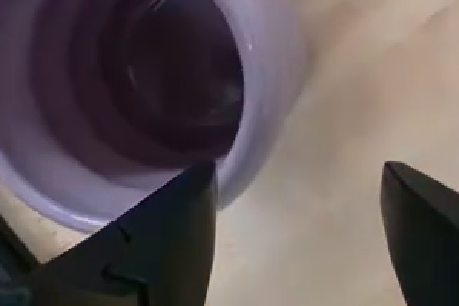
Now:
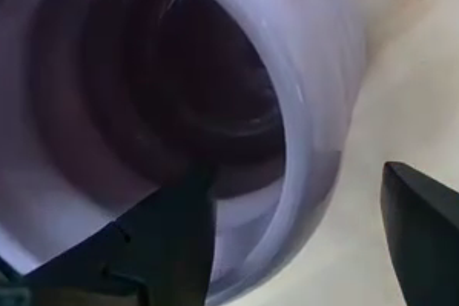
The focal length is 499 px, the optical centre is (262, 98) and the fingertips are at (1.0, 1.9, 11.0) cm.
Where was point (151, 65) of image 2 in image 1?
[130, 59]
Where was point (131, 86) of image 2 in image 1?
[114, 74]
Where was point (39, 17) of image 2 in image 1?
[45, 9]
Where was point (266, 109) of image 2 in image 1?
[223, 101]
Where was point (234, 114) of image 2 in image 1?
[196, 105]
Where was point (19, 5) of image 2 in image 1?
out of view
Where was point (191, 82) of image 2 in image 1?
[161, 76]
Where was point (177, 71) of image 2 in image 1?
[150, 66]
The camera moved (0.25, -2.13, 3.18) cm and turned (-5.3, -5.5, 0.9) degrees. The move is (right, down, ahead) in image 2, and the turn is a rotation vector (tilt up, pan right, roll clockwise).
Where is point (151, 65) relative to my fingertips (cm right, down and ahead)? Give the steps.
Match in image 1: (130, 59)
Lens distortion: small
Corrected for the turn = (130, 59) rotated by (5.3, 5.5, -0.9) degrees = (178, 15)
Parallax in y = 15 − 65 = -50 px
Pixels from centre = 15 − 98 = -83 px
Depth = (focal length × move down − pixels from centre × move ahead) ÷ parallax = (499 × (-2.13) − (-83) × 3.18) ÷ (-50) = (-1062.87 − (-263.94)) ÷ (-50) = -798.93 ÷ (-50) = 16.0 cm
Right of the camera = (x − centre x) × depth ÷ focal length = (151 − 262) × 16.0 ÷ 499 = -3.6 cm
Down from the camera = (y − centre y) × depth ÷ focal length = (65 − 98) × 16.0 ÷ 499 = -1.1 cm
From the fingertips = (right, down, depth) − fingertips = (-3.6, -1.1, 16.0) − (1.0, 1.9, 11.0) = (-4.6, -3.0, 5.0) cm
Between the fingers? no
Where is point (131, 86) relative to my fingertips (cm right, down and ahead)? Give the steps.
Match in image 1: (114, 74)
Lens distortion: small
Corrected for the turn = (114, 74) rotated by (5.3, 5.5, -0.9) degrees = (163, 30)
Parallax in y = 30 − 86 = -56 px
Pixels from centre = 30 − 98 = -68 px
Depth = (focal length × move down − pixels from centre × move ahead) ÷ parallax = (499 × (-2.13) − (-68) × 3.18) ÷ (-56) = (-1062.87 − (-216.24)) ÷ (-56) = -846.63 ÷ (-56) = 15.1 cm
Right of the camera = (x − centre x) × depth ÷ focal length = (131 − 262) × 15.1 ÷ 499 = -4.0 cm
Down from the camera = (y − centre y) × depth ÷ focal length = (86 − 98) × 15.1 ÷ 499 = -0.4 cm
From the fingertips = (right, down, depth) − fingertips = (-4.0, -0.4, 15.1) − (1.0, 1.9, 11.0) = (-5.0, -2.3, 4.1) cm
Between the fingers? no
